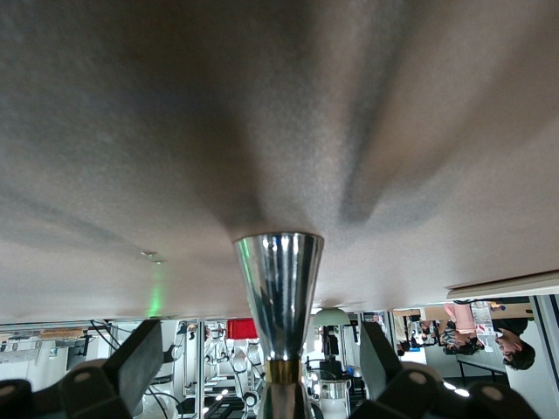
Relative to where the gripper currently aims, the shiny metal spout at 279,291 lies 0.009 metres right and 0.033 metres up.
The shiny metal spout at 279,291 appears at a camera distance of 0.138 metres.
